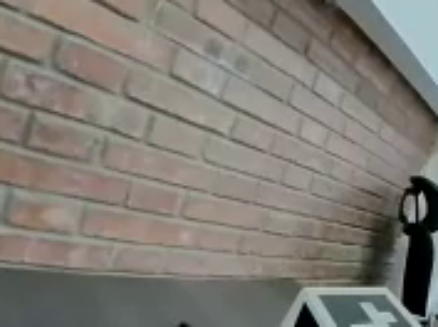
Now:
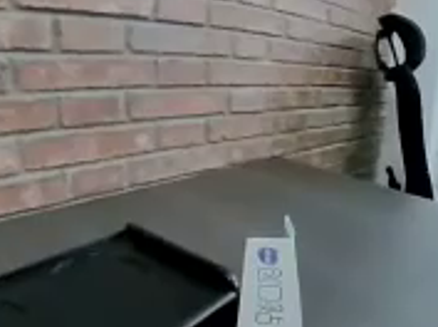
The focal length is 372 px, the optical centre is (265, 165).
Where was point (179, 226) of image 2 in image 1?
out of view
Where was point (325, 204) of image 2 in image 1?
out of view
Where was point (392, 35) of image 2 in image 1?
[419, 194]
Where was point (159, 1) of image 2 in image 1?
[237, 123]
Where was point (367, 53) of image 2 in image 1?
[392, 203]
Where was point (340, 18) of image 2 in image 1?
[377, 168]
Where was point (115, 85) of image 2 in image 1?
[180, 183]
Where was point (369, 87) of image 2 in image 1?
[385, 234]
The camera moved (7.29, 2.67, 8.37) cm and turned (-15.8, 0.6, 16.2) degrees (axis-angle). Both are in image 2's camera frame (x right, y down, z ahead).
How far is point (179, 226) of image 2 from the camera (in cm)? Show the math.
In image 1: out of view, so can't triangulate
Depth by eye ≈ 53.2 cm
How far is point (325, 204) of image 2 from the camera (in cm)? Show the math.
In image 1: out of view, so can't triangulate
Depth by eye ≈ 65.8 cm
